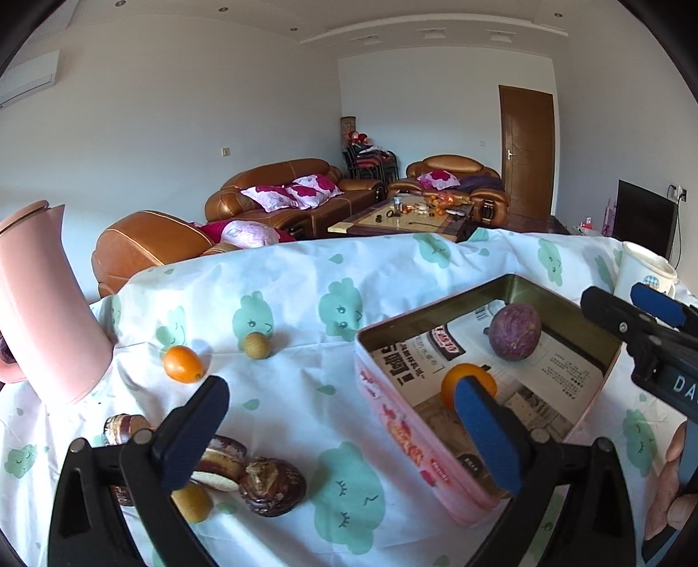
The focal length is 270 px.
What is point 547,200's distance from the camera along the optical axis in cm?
334.6

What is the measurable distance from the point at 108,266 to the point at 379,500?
1.68 m

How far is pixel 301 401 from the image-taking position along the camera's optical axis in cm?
18.6

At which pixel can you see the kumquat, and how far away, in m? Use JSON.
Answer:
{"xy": [183, 364], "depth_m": 0.200}

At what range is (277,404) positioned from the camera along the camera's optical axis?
0.19 m

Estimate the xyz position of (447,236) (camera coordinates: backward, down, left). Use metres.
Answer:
(-1.456, -0.267, -0.556)

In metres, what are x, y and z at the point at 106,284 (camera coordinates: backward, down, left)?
(-1.224, -0.025, 1.541)

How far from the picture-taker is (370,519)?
0.345ft

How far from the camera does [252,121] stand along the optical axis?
257.8cm

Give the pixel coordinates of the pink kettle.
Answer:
(45, 316)

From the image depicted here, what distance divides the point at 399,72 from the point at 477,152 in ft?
5.87

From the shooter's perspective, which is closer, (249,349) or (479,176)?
(249,349)

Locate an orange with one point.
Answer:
(457,375)

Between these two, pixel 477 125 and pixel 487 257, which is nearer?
pixel 487 257

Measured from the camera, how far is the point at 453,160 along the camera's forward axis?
11.333 feet

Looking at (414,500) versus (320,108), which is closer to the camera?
(414,500)

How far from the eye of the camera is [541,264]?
0.933 feet

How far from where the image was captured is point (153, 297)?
259 mm

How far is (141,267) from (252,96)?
261.6 centimetres

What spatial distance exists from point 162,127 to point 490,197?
3.53 meters
